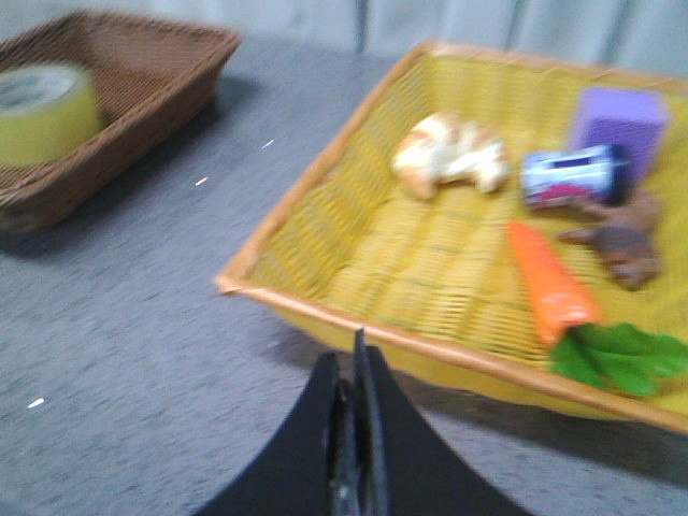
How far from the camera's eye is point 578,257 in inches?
16.07

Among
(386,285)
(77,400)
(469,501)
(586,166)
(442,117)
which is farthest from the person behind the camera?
(442,117)

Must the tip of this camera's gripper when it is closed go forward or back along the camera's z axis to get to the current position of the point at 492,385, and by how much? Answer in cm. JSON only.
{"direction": "forward", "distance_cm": 16.2}

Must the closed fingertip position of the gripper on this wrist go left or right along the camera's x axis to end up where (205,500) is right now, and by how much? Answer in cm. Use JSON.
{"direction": "left", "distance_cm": 7.4}

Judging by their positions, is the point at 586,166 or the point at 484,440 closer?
the point at 484,440

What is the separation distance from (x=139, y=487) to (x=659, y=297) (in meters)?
0.347

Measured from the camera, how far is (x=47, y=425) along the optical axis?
0.315m

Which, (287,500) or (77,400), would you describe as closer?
(287,500)

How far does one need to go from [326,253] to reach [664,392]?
0.221 m

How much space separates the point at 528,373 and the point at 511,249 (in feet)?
0.566

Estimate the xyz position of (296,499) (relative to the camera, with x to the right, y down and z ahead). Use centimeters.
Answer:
(-0.5, 3.0, 6.4)

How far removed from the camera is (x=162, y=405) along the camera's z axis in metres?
0.324

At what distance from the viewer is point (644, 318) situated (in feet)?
1.181

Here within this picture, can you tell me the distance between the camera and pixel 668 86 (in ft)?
1.580

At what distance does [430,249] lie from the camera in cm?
41.6

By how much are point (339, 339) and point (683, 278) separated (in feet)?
0.775

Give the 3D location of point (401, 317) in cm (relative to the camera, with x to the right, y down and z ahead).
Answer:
(4.2, 4.9, 36.0)

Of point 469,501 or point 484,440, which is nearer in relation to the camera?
point 469,501

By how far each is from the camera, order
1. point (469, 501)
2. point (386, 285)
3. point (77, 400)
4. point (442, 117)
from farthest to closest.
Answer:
point (442, 117), point (386, 285), point (77, 400), point (469, 501)

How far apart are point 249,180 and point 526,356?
29.6 cm

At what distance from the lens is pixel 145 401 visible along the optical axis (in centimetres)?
32.6

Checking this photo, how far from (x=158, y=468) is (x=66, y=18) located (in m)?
0.567

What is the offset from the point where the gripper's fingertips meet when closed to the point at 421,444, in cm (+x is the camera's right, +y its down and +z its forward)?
(0.9, -0.4, -4.1)

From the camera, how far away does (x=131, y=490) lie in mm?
285

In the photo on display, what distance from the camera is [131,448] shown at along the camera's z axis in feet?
0.995

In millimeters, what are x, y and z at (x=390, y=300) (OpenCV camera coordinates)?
(35, 38, 371)

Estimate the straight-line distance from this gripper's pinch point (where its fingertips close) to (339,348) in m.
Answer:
0.232
